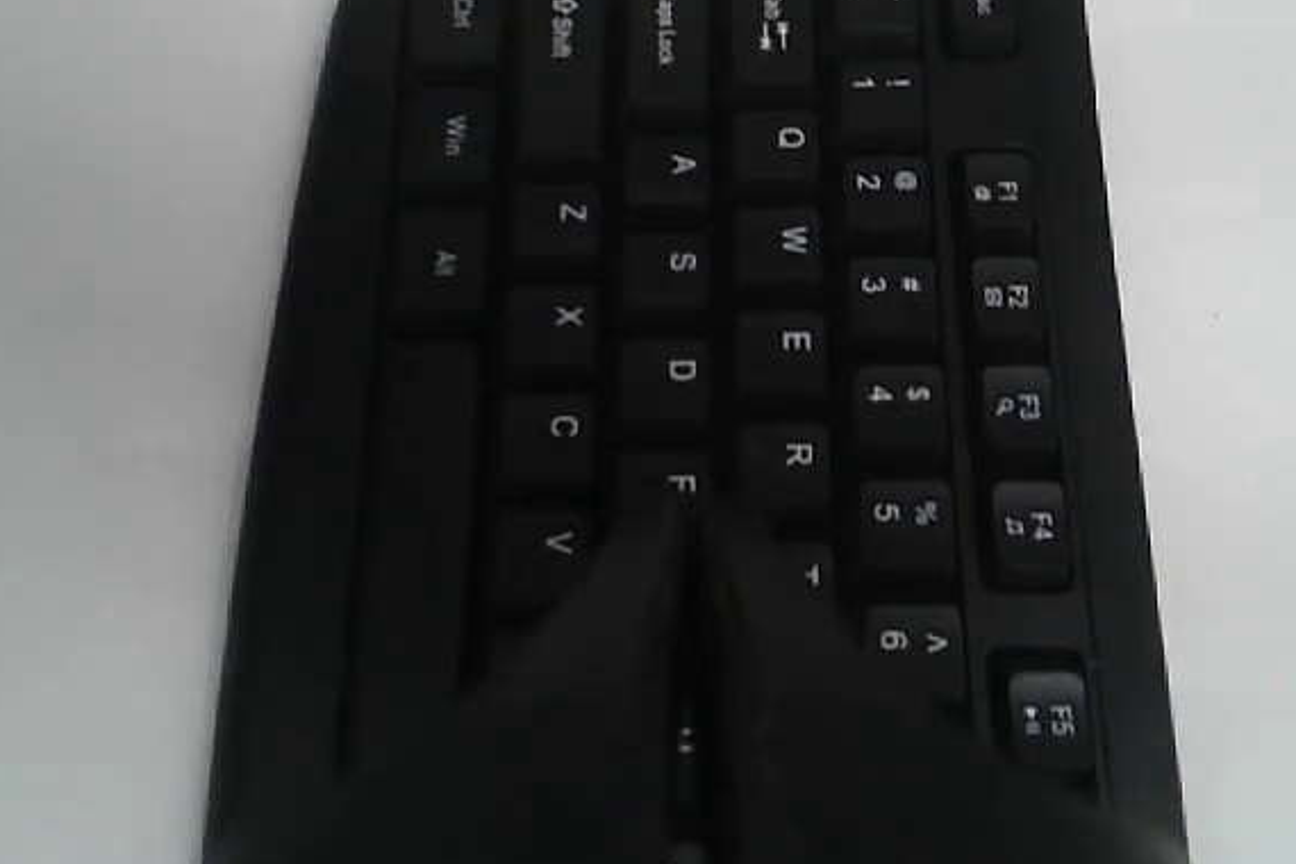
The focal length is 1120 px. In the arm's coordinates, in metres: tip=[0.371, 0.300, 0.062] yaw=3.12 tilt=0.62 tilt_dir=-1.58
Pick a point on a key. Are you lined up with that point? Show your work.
Key: pixel (558, 67)
Going straight down, the gripper lands at: (678, 625)
Gap right in the image ≈ -0.024 m
Gap up in the image ≈ 0.096 m
Image right, in the arm's axes = (cos(yaw), sin(yaw)) = (cos(3.12), sin(3.12)) = (-1.000, 0.022)
Image up, in the arm's axes = (-sin(yaw), cos(yaw)) = (-0.022, -1.000)
Move = gap right × image right + gap up × image up = -0.024 × (-1.000, 0.022) + 0.096 × (-0.022, -1.000) = (0.022, -0.097) m
New position = tip + move = (0.371, 0.300) + (0.022, -0.097) = (0.393, 0.203) m
Length of the move = √(0.022² + (-0.097)²) = 0.099 m
Lined up (within 0.02 m)? 0.099 ≥ 0.02, so no
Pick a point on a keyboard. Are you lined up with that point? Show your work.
Keyboard: pixel (694, 221)
Going straight down, the gripper lands at: (678, 625)
Gap right in the image ≈ 0.002 m
Gap up in the image ≈ 0.067 m
Image right, in the arm's axes = (cos(yaw), sin(yaw)) = (cos(3.12), sin(3.12)) = (-1.000, 0.022)
Image up, in the arm's axes = (-sin(yaw), cos(yaw)) = (-0.022, -1.000)
Move = gap right × image right + gap up × image up = 0.002 × (-1.000, 0.022) + 0.067 × (-0.022, -1.000) = (-0.003, -0.067) m
New position = tip + move = (0.371, 0.300) + (-0.003, -0.067) = (0.368, 0.233) m
Length of the move = √((-0.003)² + (-0.067)²) = 0.067 m
Lined up (within 0.02 m)? 0.067 ≥ 0.02, so no
